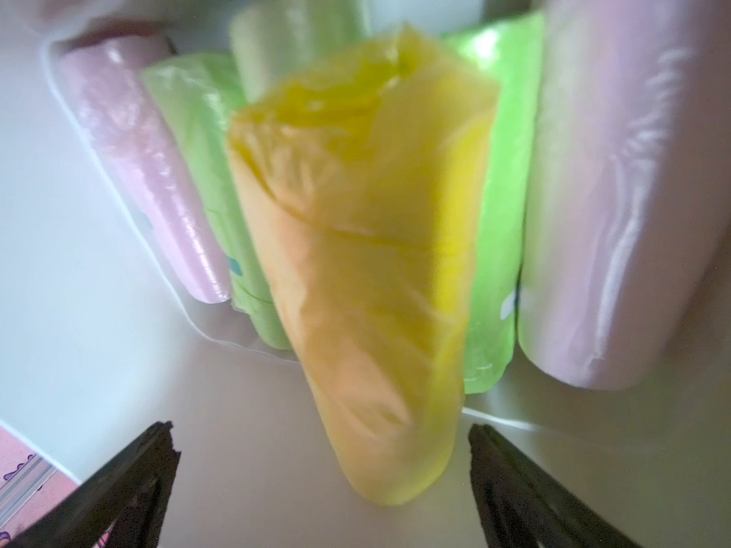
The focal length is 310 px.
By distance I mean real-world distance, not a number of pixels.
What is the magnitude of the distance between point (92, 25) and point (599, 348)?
227 millimetres

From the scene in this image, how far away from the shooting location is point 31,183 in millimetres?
136

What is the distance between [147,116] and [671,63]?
0.168 meters

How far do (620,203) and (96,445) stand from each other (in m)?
0.271

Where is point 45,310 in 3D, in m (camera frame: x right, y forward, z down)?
(-0.175, 0.146, 0.019)

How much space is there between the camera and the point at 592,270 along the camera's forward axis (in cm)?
10.5

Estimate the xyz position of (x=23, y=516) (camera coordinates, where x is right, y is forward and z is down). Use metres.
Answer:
(-0.570, 0.444, 0.382)

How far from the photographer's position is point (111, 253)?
17.4 cm

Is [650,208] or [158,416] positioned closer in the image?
[650,208]

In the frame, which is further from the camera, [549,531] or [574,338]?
[574,338]

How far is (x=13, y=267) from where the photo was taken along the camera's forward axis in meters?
0.133

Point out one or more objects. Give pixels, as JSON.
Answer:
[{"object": "yellow roll", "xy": [373, 284]}]

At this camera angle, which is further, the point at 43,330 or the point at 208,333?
the point at 208,333

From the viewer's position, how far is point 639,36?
7.4cm

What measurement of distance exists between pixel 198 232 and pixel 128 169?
4.2 cm

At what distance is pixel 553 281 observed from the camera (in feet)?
0.372

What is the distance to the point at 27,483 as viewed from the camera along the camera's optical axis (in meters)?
0.452

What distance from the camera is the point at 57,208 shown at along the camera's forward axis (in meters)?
0.147
